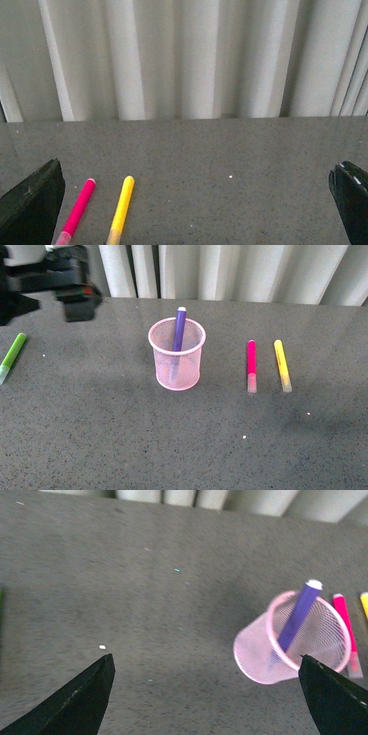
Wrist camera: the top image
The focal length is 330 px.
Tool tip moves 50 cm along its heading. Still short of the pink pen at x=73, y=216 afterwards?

no

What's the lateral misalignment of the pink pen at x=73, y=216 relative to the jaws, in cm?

It's 13.1 cm to the left.

